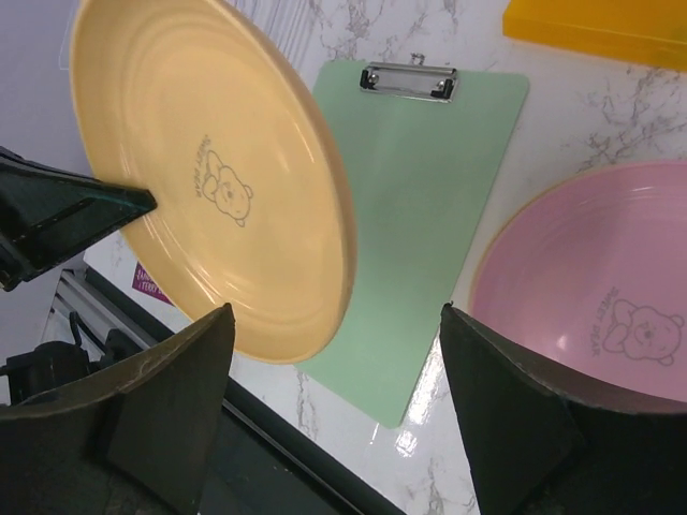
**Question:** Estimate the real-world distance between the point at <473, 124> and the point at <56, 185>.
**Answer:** roughly 30.4 cm

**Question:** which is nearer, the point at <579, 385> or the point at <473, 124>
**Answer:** the point at <579, 385>

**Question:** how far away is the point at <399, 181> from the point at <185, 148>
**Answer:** roughly 19.9 cm

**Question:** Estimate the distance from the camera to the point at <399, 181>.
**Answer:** roughly 37.8 cm

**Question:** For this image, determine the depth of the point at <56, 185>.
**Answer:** roughly 24.9 cm

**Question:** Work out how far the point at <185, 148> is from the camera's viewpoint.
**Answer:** roughly 23.8 cm

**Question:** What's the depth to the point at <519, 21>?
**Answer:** roughly 31.7 cm

